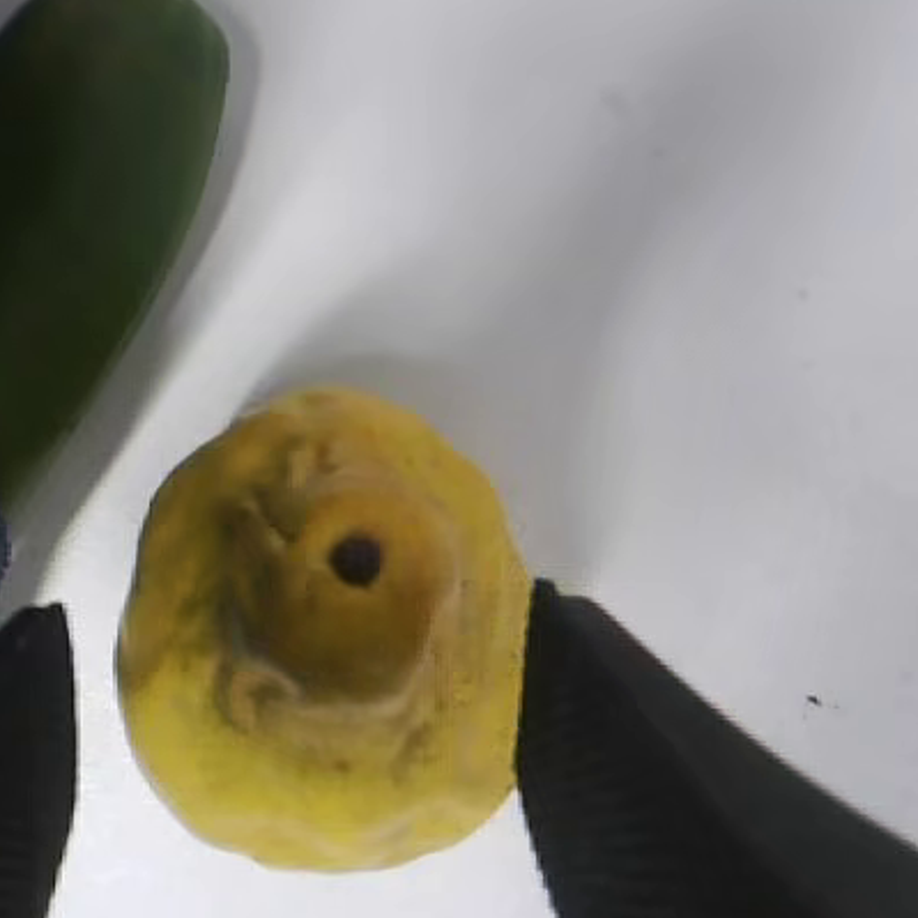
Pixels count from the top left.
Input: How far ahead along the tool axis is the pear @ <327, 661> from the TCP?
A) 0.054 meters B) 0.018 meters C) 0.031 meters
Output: B
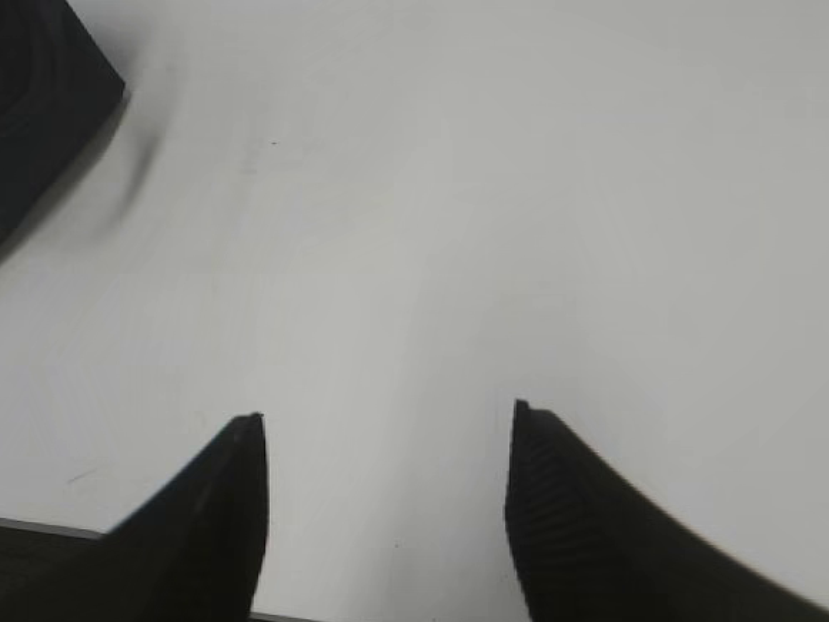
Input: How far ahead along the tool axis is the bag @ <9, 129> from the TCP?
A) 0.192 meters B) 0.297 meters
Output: B
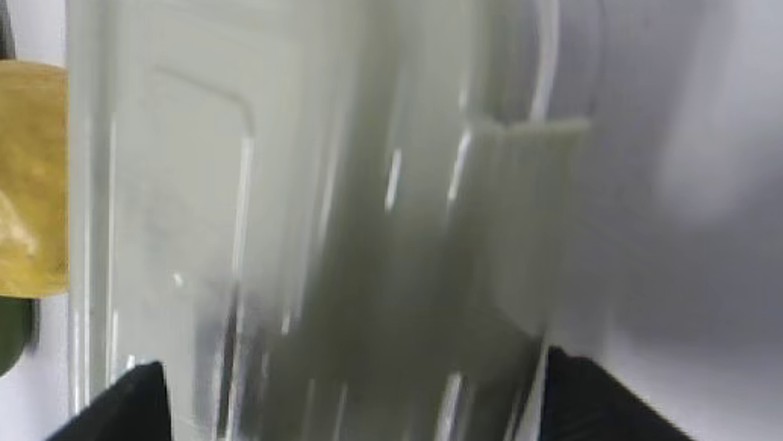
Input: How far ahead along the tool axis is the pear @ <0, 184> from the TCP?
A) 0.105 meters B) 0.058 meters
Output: A
